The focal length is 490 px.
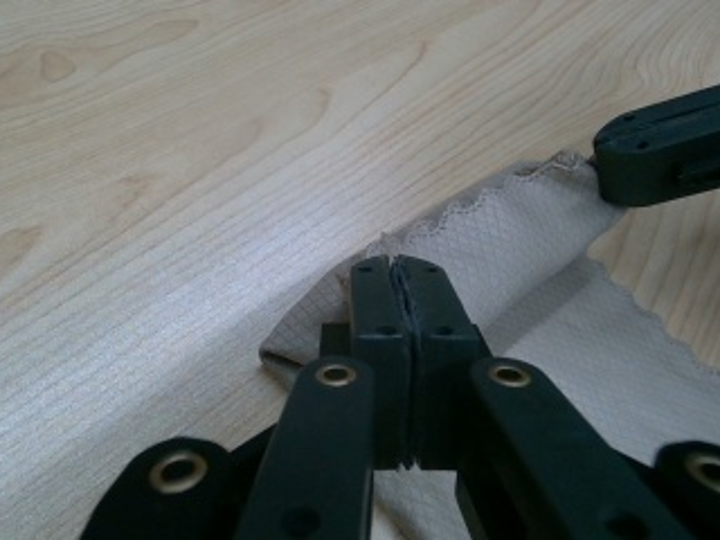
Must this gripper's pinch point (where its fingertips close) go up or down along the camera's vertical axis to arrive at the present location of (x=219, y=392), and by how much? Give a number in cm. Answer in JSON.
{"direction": "down", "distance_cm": 2.6}

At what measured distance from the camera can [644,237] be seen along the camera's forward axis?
0.204 metres

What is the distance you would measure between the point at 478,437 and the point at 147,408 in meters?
0.093

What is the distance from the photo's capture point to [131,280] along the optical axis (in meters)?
0.140

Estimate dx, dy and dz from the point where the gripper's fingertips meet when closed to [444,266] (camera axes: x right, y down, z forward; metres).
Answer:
(0.015, -0.008, 0.008)

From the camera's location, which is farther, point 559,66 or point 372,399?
point 559,66

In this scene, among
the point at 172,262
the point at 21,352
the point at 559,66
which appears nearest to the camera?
the point at 21,352

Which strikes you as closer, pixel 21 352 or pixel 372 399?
pixel 372 399

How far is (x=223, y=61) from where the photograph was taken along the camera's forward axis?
0.192 meters

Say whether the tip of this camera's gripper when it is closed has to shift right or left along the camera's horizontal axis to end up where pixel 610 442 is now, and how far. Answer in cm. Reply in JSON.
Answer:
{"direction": "right", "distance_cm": 6.7}

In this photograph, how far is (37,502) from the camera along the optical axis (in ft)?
0.359

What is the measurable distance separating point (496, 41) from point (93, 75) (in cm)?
18.5

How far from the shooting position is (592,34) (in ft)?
0.894

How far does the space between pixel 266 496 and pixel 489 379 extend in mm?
36

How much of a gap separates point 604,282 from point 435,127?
89 millimetres

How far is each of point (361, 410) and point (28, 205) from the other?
132 mm

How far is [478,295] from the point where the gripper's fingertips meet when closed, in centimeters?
2.6

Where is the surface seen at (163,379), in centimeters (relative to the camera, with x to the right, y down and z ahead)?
(-5.3, 2.9, 12.9)

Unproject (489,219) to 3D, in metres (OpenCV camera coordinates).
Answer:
(0.035, -0.014, 0.133)

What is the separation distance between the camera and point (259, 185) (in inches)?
6.59

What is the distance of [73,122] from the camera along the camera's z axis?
161 millimetres

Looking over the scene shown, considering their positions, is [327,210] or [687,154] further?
[327,210]

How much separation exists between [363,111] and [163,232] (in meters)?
0.095

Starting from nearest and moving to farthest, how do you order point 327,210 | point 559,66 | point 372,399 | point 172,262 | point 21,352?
point 372,399
point 21,352
point 172,262
point 327,210
point 559,66

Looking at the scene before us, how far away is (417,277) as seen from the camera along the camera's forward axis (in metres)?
0.097

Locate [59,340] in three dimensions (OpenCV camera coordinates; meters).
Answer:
(-0.080, 0.019, 0.127)

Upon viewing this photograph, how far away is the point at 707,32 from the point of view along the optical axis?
0.308 metres
